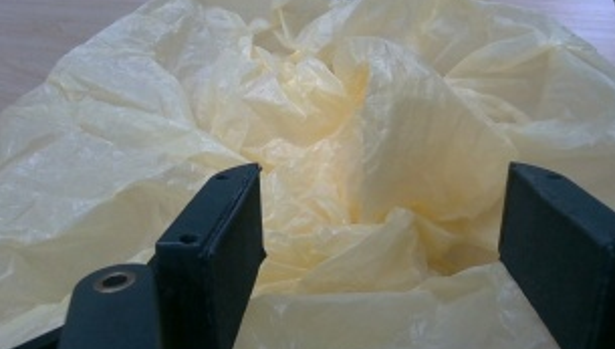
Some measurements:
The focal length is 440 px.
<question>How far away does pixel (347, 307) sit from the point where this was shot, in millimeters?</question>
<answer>127 millimetres</answer>
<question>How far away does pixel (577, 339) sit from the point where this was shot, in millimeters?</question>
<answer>71 millimetres</answer>
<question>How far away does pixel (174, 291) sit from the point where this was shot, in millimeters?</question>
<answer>73 millimetres</answer>
